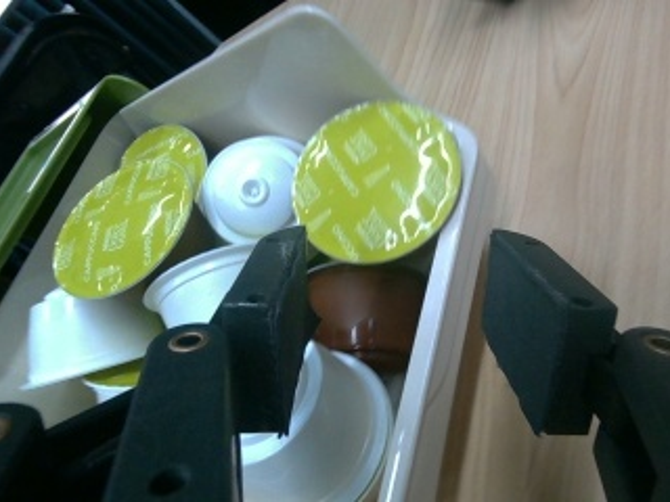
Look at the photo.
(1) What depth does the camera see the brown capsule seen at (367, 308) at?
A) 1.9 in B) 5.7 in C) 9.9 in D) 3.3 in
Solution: B
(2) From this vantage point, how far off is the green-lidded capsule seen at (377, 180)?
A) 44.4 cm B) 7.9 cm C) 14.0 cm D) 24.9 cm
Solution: C
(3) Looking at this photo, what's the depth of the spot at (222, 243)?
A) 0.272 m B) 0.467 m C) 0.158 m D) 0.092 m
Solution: C
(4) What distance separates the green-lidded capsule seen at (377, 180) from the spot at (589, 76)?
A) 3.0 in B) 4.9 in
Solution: B
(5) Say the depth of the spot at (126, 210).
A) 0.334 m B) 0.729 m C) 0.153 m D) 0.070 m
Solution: C
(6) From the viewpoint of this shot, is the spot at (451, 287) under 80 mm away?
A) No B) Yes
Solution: A
